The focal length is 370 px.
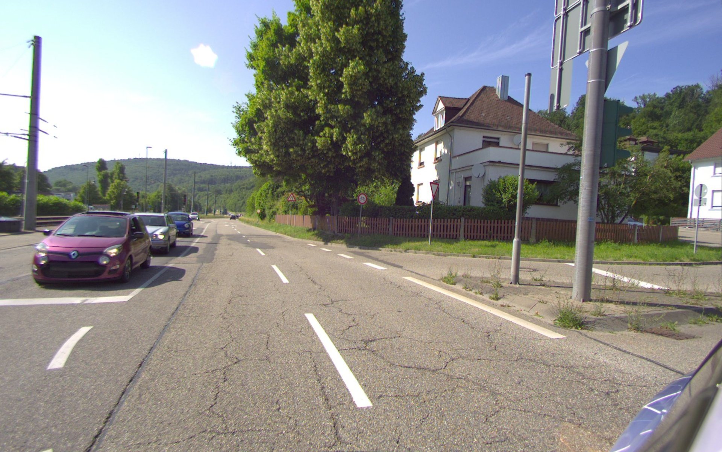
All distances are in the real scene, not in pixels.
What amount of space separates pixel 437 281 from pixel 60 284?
7917 millimetres

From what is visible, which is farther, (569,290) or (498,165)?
(498,165)

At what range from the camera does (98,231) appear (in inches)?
367

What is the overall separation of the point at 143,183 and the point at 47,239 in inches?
1640

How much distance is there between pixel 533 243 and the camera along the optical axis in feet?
56.1

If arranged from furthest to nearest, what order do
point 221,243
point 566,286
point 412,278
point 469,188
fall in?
1. point 469,188
2. point 221,243
3. point 412,278
4. point 566,286

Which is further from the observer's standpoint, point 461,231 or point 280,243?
point 280,243

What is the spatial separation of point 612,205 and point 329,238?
14837mm

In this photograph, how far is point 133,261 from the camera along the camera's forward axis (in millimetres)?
8537

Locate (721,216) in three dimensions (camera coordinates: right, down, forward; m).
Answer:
(33.34, -0.42, 34.04)

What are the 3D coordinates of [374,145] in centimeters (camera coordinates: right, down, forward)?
(98, -386, 1976)

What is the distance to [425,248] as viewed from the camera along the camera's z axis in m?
16.2

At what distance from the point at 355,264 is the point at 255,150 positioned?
13.4 metres

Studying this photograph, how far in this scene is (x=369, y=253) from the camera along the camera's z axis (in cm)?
1521

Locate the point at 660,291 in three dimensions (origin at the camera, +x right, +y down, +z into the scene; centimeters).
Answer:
(604, 132, 740)

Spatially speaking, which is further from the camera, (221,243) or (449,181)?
(449,181)

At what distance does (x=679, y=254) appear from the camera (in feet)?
45.8

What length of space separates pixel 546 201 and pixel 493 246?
9363 millimetres

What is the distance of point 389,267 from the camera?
35.9 feet

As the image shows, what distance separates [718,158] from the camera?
34.6 m

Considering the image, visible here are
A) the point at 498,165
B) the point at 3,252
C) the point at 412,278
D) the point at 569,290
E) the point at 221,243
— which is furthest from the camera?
the point at 498,165

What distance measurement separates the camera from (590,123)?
6457 millimetres

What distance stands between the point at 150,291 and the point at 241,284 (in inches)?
68.6
